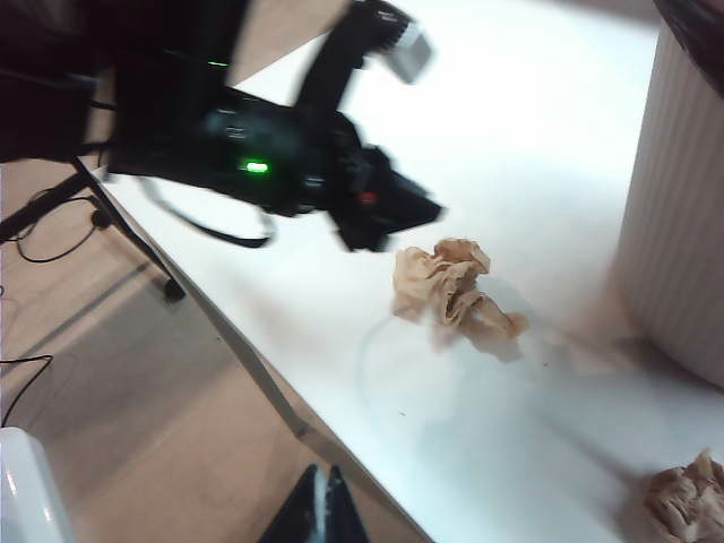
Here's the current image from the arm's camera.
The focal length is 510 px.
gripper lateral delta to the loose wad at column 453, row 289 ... right 0.07 m
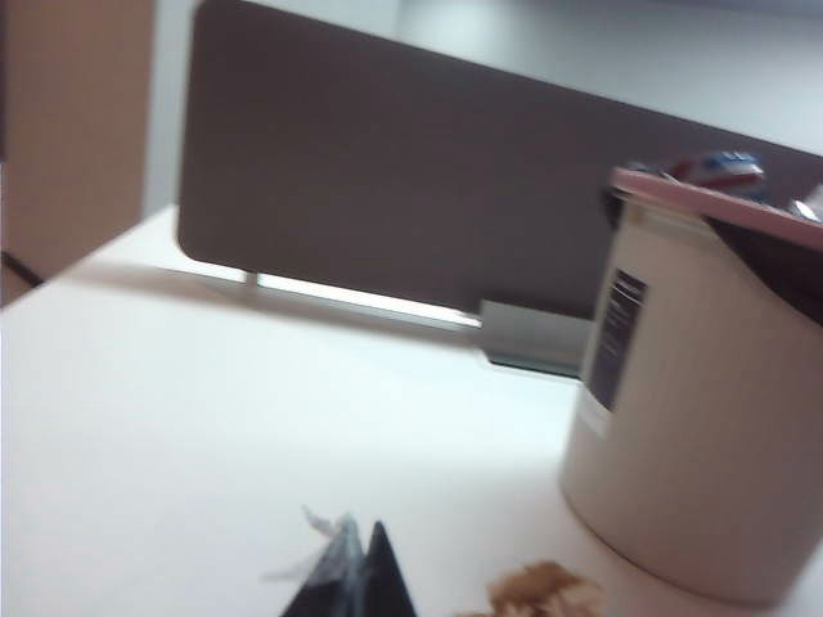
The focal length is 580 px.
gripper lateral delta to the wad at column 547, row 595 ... right 0.08 m
